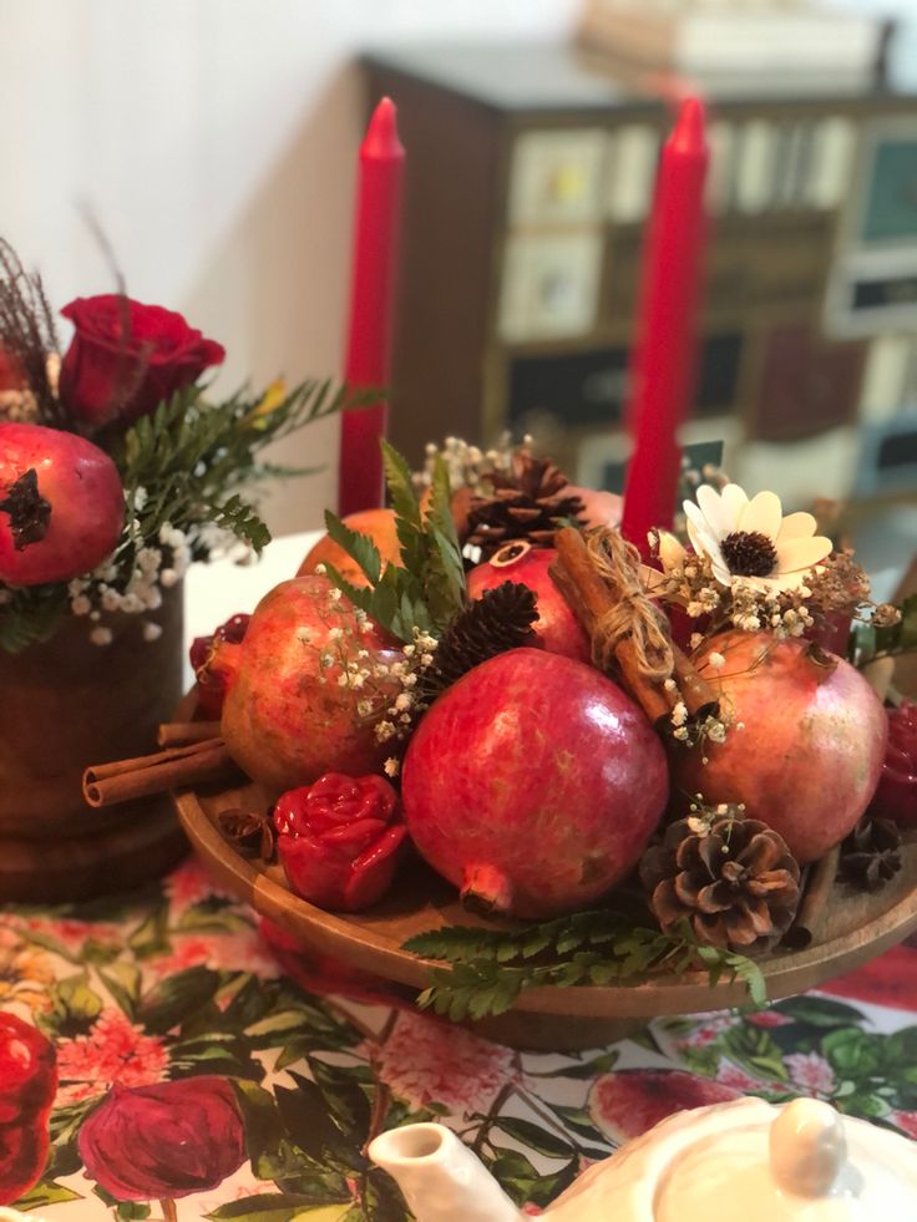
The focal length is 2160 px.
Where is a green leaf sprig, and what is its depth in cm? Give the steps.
Location: (565, 962)
Endpoints: (405, 949), (751, 959)
Span in pixels = sqrt((751 - 405)^2 + (959 - 949)^2) = 346 px
Real span: about 11.8 cm
Depth = focal length * real span / span in pixels = 2160 * 11.8 / 346 = 73.7 cm
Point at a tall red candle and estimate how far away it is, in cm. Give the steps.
Location: (665, 329)
Endpoints: (643, 553), (692, 97)
Span in pixels = sqrt((692 - 643)^2 + (553 - 97)^2) = 459 px
Real span: about 17.0 cm
Depth = focal length * real span / span in pixels = 2160 * 17.0 / 459 = 80.0 cm
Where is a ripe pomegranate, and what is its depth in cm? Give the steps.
Location: (533, 784)
Endpoints: (474, 906), (591, 667)
Span in pixels = sqrt((591 - 474)^2 + (906 - 667)^2) = 266 px
Real span: about 9.1 cm
Depth = focal length * real span / span in pixels = 2160 * 9.1 / 266 = 73.9 cm
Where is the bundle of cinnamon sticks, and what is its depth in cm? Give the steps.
Location: (627, 647)
Endpoints: (555, 537), (692, 714)
Span in pixels = sqrt((692 - 555)^2 + (714 - 537)^2) = 224 px
Real span: about 8.0 cm
Depth = focal length * real span / span in pixels = 2160 * 8.0 / 224 = 77.1 cm
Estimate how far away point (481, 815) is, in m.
0.733
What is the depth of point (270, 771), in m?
0.796
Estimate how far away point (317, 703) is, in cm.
78.2
